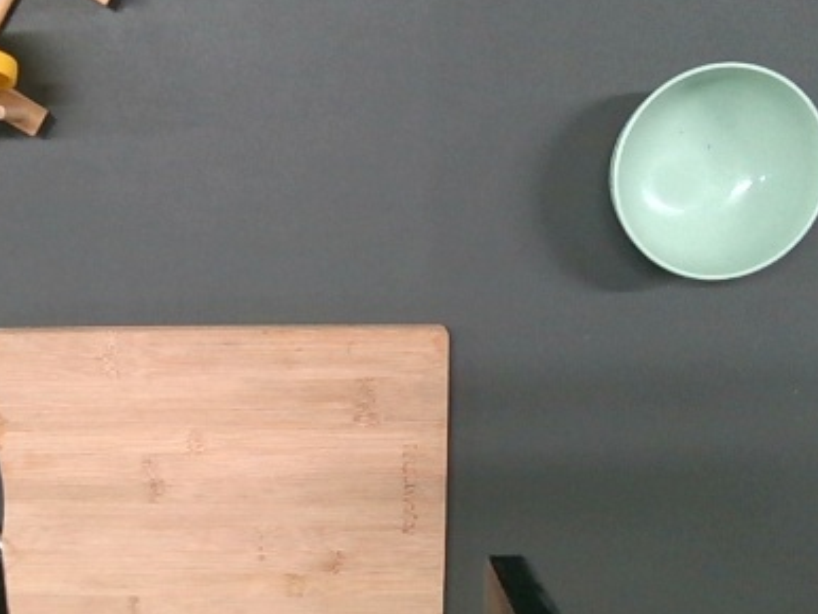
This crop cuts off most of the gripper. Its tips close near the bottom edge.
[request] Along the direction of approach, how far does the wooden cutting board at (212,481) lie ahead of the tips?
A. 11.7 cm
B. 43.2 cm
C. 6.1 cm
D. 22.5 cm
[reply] B
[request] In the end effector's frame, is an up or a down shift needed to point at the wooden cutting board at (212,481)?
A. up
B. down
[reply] B
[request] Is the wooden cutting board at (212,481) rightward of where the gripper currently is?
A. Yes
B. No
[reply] B
